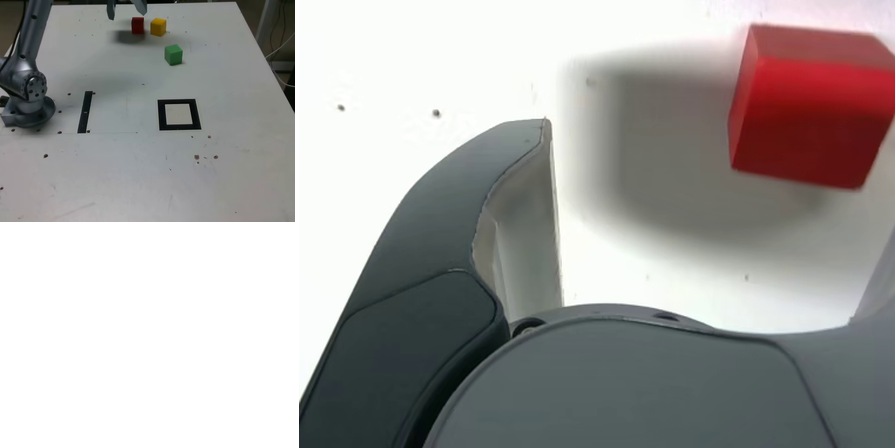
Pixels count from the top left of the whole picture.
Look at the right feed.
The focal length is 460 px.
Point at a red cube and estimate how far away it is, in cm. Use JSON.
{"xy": [814, 106], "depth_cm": 13.2}
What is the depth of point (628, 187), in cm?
21.6
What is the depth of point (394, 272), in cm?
7.6
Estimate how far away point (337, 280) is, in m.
0.326
